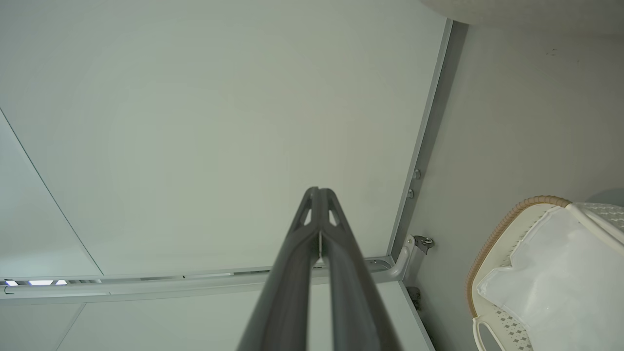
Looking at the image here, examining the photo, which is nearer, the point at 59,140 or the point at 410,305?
the point at 59,140

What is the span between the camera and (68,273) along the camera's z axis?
0.861 m

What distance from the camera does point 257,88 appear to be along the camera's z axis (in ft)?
2.073

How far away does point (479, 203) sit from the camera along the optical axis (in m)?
0.610

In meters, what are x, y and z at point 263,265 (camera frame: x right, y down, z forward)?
(-0.190, 0.369, 0.975)

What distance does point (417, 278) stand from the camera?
92.3 cm

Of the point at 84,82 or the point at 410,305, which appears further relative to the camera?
the point at 410,305

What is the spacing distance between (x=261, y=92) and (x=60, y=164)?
62.5 centimetres

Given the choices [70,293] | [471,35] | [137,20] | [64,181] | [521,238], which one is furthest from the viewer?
[70,293]

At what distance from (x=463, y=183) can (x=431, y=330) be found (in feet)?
1.812

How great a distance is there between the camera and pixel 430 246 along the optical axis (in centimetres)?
79.6

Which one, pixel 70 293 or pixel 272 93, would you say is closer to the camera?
pixel 272 93

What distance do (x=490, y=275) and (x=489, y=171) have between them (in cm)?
26.1

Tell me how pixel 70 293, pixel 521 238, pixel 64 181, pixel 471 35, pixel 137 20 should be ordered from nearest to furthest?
pixel 521 238 < pixel 137 20 < pixel 471 35 < pixel 64 181 < pixel 70 293

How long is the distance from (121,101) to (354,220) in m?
0.803

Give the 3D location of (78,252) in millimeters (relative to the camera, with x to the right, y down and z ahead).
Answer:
(-818, 274, 815)

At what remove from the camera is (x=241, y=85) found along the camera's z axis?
62.3cm

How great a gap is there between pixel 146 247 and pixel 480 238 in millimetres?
1077

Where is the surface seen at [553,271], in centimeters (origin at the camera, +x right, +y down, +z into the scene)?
(40.1, 16.0, 37.9)

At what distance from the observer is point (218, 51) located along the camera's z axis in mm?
579

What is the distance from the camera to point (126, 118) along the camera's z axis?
0.626m

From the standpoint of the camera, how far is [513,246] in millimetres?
404

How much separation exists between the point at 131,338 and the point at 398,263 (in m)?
0.895
